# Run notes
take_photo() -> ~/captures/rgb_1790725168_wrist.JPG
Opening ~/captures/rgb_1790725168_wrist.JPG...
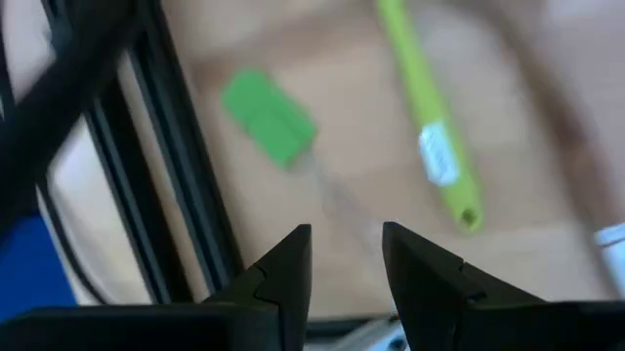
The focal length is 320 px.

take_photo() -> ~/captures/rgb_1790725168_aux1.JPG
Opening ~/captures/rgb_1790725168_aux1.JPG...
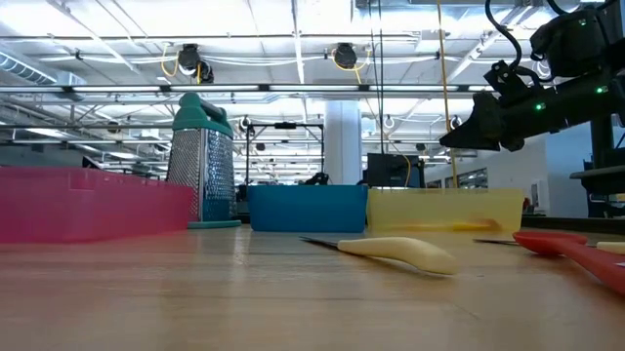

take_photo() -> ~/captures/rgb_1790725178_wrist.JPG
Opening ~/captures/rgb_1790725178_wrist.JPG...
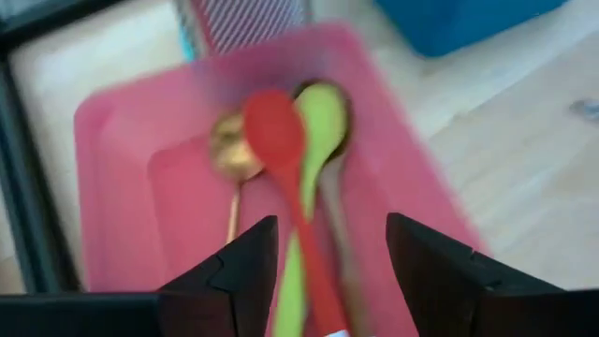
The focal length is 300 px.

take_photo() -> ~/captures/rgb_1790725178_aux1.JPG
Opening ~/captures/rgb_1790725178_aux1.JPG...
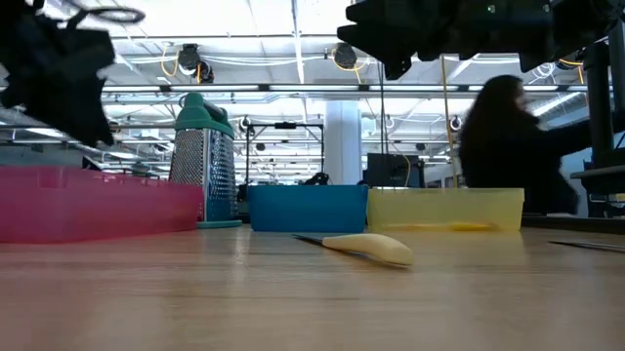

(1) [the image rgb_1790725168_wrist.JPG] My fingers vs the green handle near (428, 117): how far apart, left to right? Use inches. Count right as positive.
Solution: +2.0
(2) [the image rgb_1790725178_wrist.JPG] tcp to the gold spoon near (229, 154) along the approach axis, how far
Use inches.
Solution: 4.6
